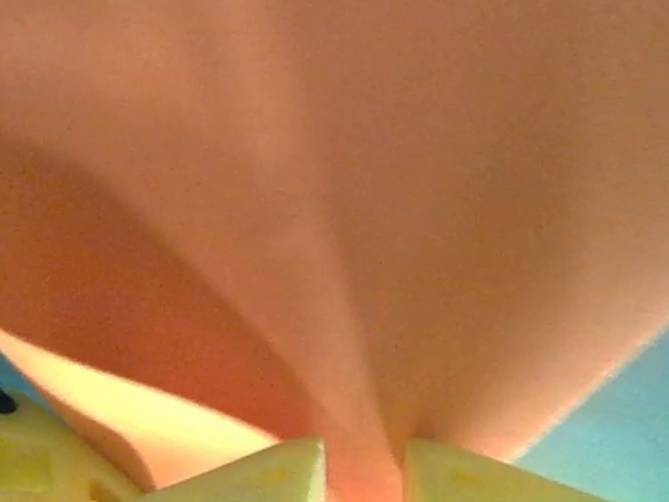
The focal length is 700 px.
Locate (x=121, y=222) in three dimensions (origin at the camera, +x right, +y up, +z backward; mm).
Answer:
(-32, 4, -106)

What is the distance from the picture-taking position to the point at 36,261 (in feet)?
0.37

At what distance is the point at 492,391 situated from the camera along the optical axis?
87 millimetres

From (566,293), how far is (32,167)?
81 millimetres

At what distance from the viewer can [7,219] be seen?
0.374 feet

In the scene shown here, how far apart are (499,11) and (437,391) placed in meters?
0.05

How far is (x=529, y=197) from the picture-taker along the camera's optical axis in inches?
2.98

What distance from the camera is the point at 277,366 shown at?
10.2 cm

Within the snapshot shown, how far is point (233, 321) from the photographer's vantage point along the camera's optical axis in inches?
4.06

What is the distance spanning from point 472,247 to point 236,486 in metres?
0.04

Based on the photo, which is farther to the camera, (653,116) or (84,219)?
(84,219)

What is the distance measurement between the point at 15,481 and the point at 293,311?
2.29 inches

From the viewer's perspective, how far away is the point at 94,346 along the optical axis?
111 mm

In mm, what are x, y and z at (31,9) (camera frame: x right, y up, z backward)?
(-44, 35, -99)

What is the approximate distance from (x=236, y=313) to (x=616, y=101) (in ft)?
0.20

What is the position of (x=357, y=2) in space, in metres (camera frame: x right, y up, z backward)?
(0.003, 0.028, -0.076)

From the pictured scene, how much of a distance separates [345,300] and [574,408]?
31 millimetres

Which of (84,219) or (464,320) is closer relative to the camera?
(464,320)

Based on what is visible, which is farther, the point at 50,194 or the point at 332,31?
the point at 50,194

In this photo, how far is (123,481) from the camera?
5.00 inches

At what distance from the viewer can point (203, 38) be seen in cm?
8.8
